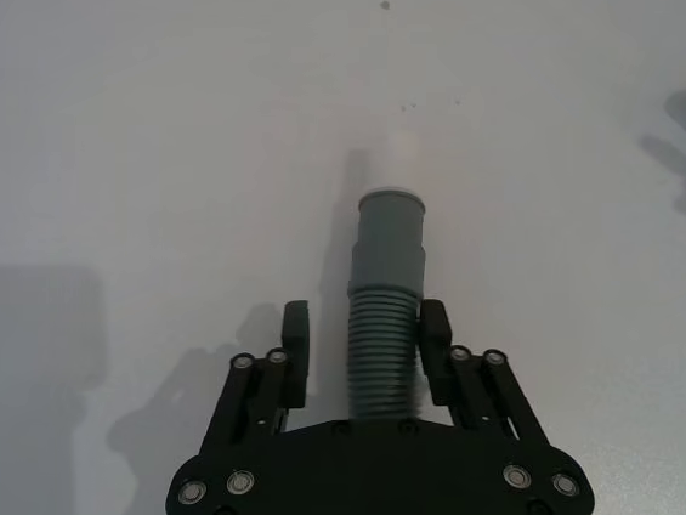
From the lens, the surface at 440,397 is about 15.0 cm away.
In the comparison between the surface at 464,12 and the surface at 511,298, the closer to the camera is the surface at 511,298.
When the surface at 447,346 and the surface at 685,118 are compared by camera distance, the farther is the surface at 685,118.
The range from the camera to the surface at 109,66 is 22.3 cm.
In this image, the depth of the surface at 562,316 is roughly 20.7 cm.
